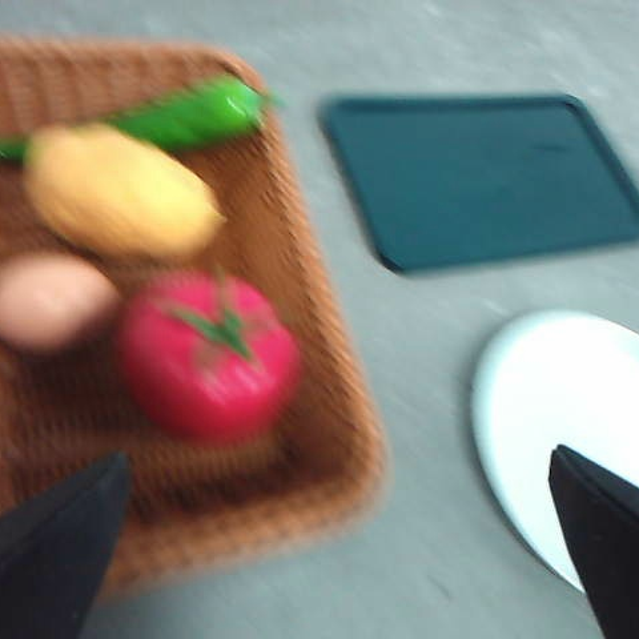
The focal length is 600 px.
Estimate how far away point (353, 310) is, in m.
0.395
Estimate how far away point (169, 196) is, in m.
0.322
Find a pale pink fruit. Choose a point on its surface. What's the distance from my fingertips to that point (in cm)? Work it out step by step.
Where the fingertips would meet: at (346, 465), depth ≈ 12.3 cm
Pale pink fruit: at (43, 301), depth ≈ 29.3 cm
Forward = object depth − fingertip depth = 29.3 − 12.3 = 17.0 cm
Right of the fingertips ≈ -14.5 cm
Down from the fingertips ≈ -3.9 cm
Straight-line distance = √(forward² + right² + down²) = √(17.0² + (-14.5)² + (-3.9)²) = 22.7 cm
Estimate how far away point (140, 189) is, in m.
0.314
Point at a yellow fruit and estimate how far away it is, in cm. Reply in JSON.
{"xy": [120, 193], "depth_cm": 31.0}
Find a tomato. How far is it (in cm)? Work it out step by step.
Location: (209, 354)
Opposite edges: (121, 356), (298, 356)
Span in the image = 298 − 121 = 177 px
True span ≈ 8.2 cm
Depth = focal length × true span / span in the image = 600 × 8.2 / 177 = 27.8 cm
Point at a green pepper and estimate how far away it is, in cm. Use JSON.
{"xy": [179, 119], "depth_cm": 35.8}
